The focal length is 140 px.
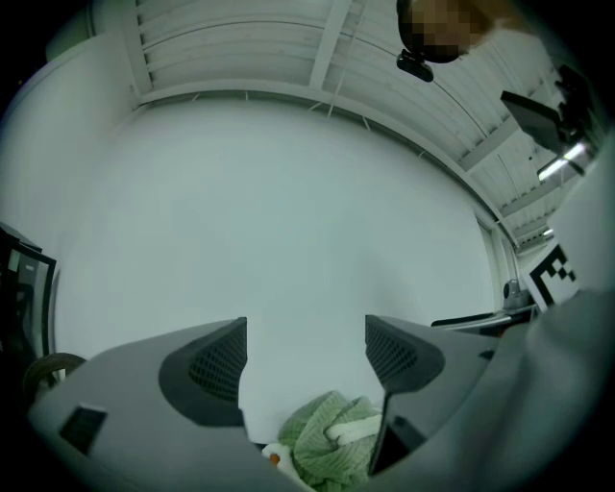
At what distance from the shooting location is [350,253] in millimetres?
638

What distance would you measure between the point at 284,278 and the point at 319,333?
9.78 inches

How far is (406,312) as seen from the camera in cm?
59.7

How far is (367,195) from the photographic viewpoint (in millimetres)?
790

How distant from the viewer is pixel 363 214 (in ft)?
2.40

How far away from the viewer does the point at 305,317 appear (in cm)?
51.1

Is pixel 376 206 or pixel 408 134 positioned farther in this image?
pixel 408 134

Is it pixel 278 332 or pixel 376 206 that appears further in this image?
pixel 376 206

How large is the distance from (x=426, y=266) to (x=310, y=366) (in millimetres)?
802

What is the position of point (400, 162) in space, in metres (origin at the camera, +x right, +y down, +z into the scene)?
(0.802, -0.746, 1.035)

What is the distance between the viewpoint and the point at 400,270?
667 millimetres

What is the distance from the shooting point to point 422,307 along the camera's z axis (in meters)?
0.62

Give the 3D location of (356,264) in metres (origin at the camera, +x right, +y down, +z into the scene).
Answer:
(0.218, 0.071, 0.626)

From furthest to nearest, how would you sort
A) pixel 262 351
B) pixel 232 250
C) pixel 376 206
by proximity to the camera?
pixel 376 206 → pixel 232 250 → pixel 262 351

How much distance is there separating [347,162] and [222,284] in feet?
3.21

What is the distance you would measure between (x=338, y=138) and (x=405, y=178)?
24.10 inches

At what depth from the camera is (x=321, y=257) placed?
603 mm

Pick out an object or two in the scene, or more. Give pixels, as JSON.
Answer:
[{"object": "slatted ceiling", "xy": [269, 43]}]
